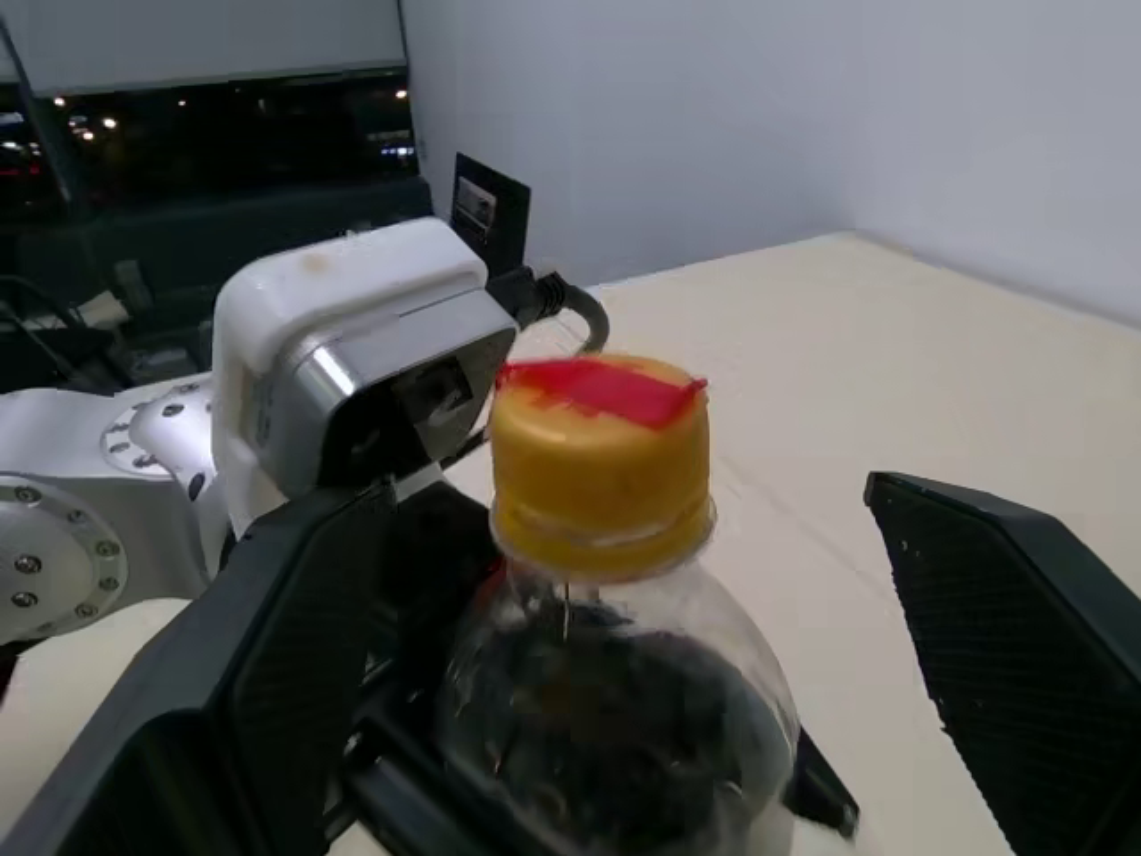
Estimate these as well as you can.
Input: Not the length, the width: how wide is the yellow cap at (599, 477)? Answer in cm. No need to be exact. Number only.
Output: 3
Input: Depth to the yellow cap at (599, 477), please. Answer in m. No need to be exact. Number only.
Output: 0.08
